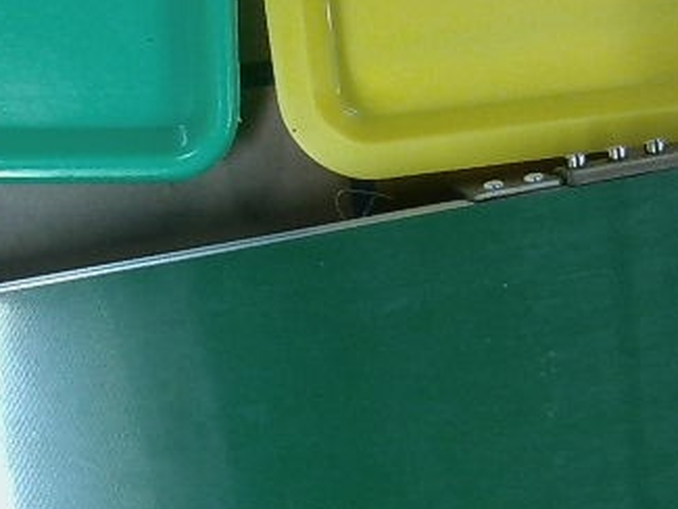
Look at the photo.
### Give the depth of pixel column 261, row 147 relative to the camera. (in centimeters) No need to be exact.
42 centimeters

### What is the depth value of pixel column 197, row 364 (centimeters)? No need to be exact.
36 centimeters

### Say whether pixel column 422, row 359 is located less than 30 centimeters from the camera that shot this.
no

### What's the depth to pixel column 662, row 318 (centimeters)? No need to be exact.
36 centimeters

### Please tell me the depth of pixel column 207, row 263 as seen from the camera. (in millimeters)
354 millimeters

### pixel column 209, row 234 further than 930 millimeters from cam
no

